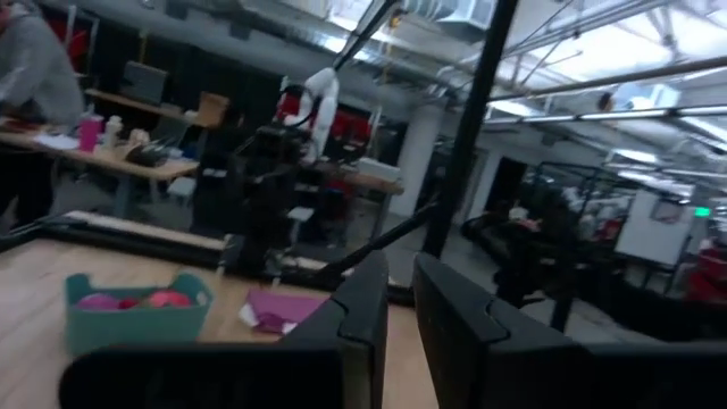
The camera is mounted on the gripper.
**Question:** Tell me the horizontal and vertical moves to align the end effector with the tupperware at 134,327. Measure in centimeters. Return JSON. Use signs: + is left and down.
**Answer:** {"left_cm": 26.9, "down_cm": 20.9}

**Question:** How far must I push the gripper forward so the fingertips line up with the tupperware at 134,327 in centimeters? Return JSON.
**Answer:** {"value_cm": 23.9}

